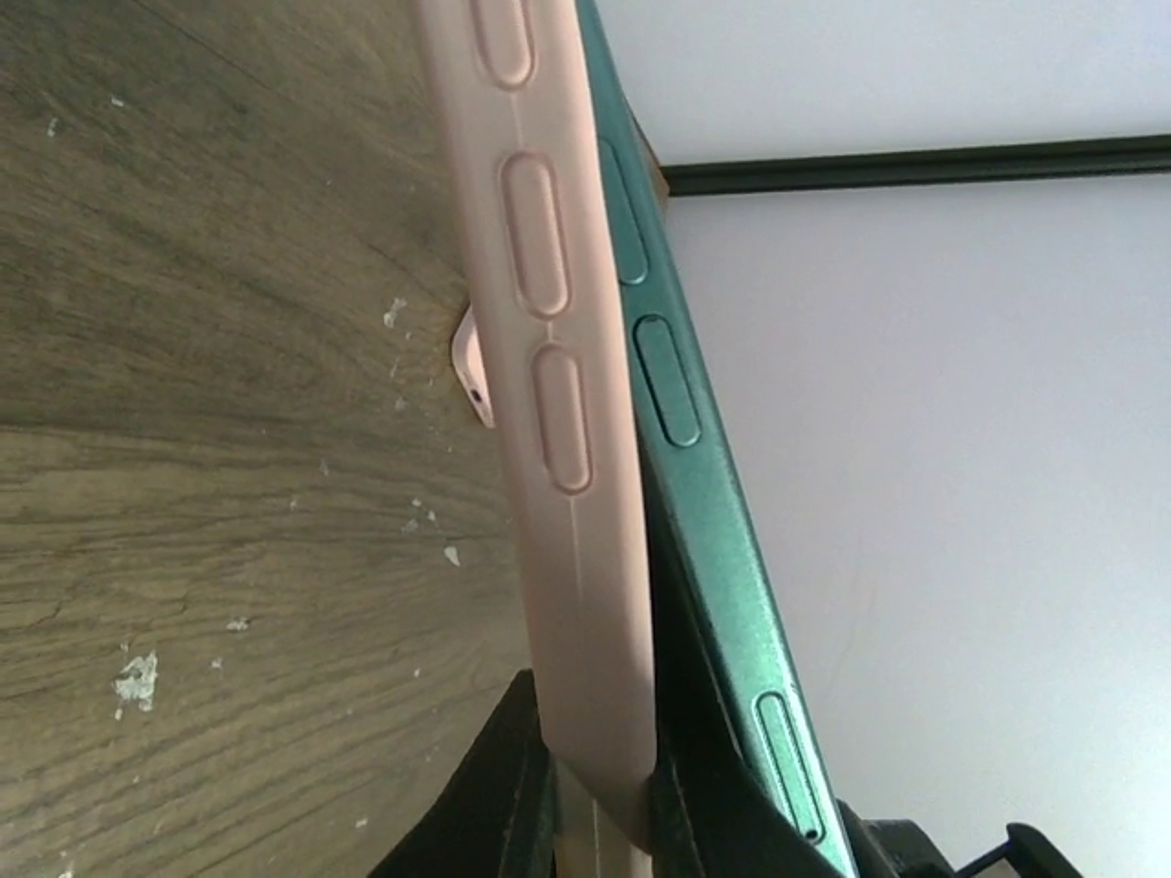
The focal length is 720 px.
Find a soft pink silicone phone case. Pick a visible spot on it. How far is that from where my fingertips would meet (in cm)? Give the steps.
Where the fingertips would meet: pixel (597, 706), depth ≈ 9.5 cm
Soft pink silicone phone case: pixel (505, 59), depth ≈ 5.6 cm
Ahead = object depth - fingertip depth = 5.6 - 9.5 = -3.9 cm
Right of the fingertips ≈ -0.7 cm
Down from the fingertips ≈ -6.5 cm
Straight-line distance = √(ahead² + right² + down²) = √((-3.9)² + (-0.7)² + (-6.5)²) = 7.6 cm
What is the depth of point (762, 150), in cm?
82.5
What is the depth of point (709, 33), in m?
0.627
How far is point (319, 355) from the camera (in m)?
0.313
